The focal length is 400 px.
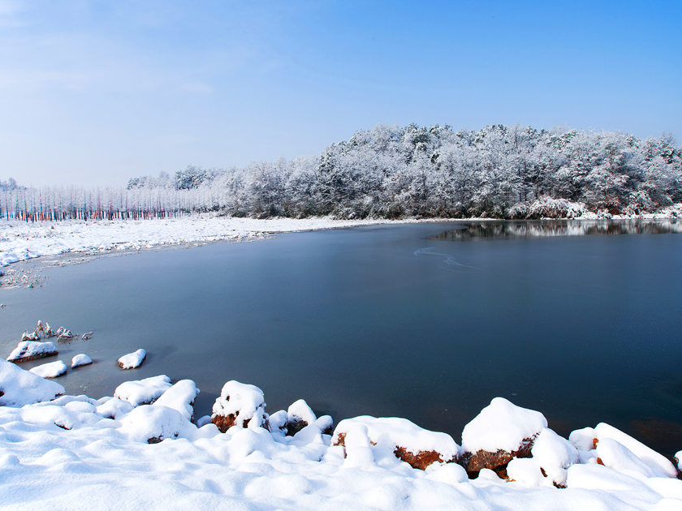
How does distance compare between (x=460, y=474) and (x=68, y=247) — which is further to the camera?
(x=68, y=247)

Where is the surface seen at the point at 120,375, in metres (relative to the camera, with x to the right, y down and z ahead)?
(-3.17, 1.72, 5.71)

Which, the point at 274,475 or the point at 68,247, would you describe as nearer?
the point at 274,475

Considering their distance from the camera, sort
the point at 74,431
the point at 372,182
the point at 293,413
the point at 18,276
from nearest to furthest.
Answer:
the point at 74,431 → the point at 293,413 → the point at 18,276 → the point at 372,182

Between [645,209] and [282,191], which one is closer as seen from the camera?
[645,209]

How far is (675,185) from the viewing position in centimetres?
4925

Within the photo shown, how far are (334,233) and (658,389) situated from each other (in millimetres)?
30987

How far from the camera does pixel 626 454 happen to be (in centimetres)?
334

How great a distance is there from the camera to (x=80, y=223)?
52702 mm

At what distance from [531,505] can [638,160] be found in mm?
57676

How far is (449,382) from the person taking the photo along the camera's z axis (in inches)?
210

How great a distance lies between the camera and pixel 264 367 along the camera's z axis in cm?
597

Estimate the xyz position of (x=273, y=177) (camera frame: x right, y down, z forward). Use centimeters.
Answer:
(-1125, -1299, 6585)

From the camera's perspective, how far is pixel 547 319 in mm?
8064

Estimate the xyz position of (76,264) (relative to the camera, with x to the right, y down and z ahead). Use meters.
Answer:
(-10.93, 0.35, 16.41)

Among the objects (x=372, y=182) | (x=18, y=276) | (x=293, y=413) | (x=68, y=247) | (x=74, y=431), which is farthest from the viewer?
(x=372, y=182)

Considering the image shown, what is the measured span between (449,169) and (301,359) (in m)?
51.4

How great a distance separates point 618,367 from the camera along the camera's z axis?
5.70 m

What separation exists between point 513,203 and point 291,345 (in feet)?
164

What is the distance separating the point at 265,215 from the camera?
64284 millimetres

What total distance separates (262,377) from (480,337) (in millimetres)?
3889

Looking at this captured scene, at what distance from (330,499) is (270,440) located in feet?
3.98

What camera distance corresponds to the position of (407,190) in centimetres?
5496
